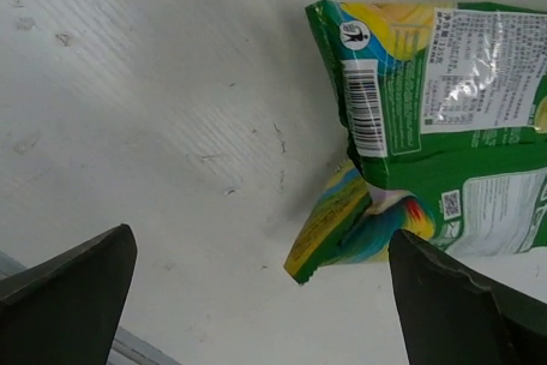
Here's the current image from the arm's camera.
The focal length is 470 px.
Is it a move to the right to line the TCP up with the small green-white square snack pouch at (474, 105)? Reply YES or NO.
YES
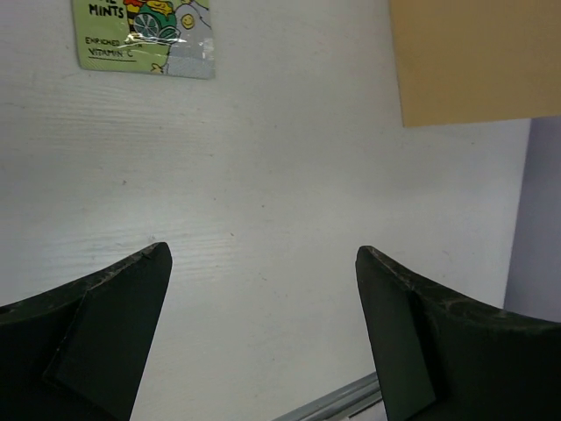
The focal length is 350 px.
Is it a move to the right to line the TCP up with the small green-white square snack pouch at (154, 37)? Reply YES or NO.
NO
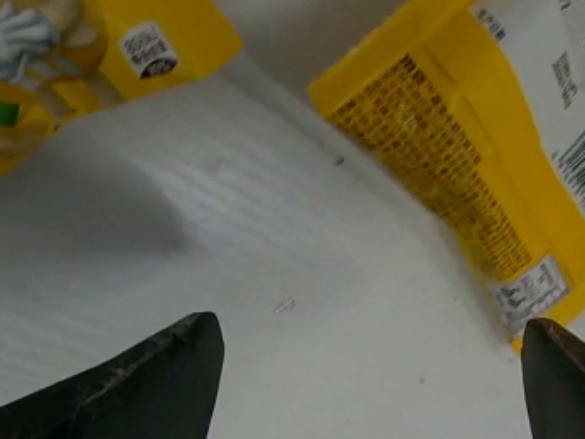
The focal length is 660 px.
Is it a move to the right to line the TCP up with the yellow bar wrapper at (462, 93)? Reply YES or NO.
YES
